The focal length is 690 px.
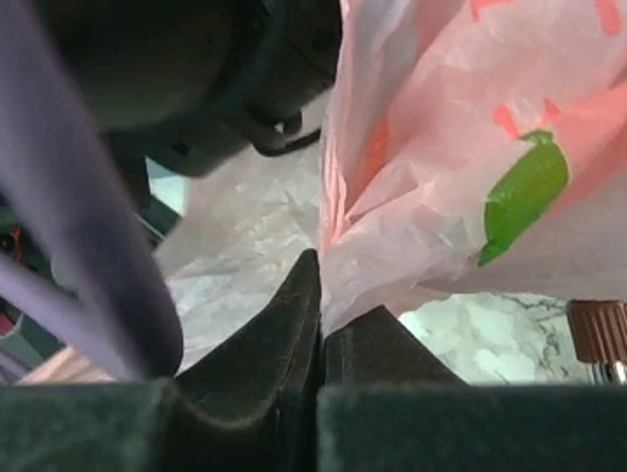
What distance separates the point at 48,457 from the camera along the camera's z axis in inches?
1.34

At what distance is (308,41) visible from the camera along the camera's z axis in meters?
0.157

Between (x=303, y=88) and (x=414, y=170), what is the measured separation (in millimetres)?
61

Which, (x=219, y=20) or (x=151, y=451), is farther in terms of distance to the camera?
(x=219, y=20)

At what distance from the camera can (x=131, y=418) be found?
3.5cm

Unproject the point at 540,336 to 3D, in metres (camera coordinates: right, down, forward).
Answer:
(0.095, 0.042, 0.283)

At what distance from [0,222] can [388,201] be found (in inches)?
5.59

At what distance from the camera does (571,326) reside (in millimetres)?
251

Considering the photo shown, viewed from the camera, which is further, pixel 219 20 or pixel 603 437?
pixel 219 20

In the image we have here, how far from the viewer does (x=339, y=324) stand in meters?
0.102

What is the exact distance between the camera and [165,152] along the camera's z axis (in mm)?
175

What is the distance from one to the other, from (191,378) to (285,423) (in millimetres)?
23

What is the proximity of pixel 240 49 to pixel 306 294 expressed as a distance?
2.68 inches

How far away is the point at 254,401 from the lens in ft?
0.241

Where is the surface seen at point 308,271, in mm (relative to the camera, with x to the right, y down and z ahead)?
(-1, 6, 129)

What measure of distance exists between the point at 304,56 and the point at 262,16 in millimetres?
14

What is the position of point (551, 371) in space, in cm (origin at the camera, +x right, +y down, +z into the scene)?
(9.9, 5.6, 28.3)

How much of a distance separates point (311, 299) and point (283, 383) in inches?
1.30

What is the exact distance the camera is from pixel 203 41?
0.473ft

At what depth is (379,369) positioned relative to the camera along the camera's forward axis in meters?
0.084
